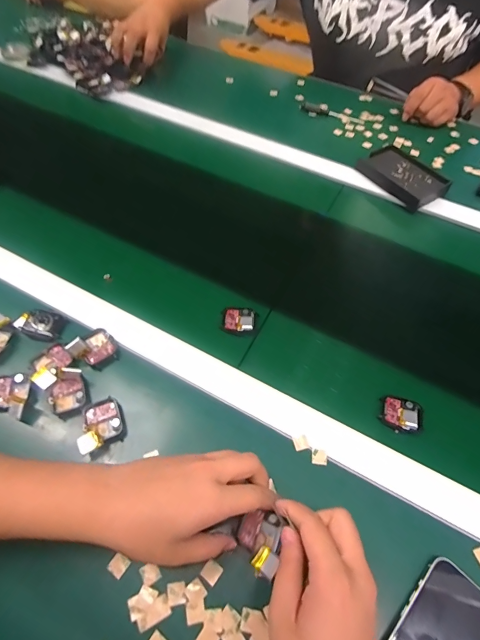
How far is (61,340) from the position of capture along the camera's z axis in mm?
422

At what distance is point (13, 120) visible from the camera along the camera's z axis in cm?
86.4

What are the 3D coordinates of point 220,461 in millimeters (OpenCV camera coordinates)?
(-16, 121, 304)

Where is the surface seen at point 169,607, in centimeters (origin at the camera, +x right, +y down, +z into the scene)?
(-6.0, 24.4, 30.1)

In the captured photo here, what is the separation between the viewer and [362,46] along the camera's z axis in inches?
30.47

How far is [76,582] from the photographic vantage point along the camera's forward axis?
307 mm

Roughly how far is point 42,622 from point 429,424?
1.331 feet

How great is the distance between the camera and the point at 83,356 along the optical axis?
1.335 feet

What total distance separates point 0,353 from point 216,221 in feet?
2.087

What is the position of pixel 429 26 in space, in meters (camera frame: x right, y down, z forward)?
(0.378, -0.584, 0.707)

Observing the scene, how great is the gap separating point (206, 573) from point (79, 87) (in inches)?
34.26

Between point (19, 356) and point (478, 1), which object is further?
point (478, 1)

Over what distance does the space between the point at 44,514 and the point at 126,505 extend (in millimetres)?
68

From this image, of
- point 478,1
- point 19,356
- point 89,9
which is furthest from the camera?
point 89,9

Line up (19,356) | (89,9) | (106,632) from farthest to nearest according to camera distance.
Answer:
(89,9)
(19,356)
(106,632)

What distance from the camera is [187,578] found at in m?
0.313

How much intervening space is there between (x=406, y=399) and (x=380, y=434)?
0.170 feet

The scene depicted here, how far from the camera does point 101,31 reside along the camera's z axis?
0.790 metres

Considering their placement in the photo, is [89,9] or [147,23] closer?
[147,23]

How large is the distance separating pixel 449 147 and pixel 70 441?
0.817m

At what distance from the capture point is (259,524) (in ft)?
1.075

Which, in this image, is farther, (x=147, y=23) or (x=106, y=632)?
(x=147, y=23)

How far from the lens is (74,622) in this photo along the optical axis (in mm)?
295
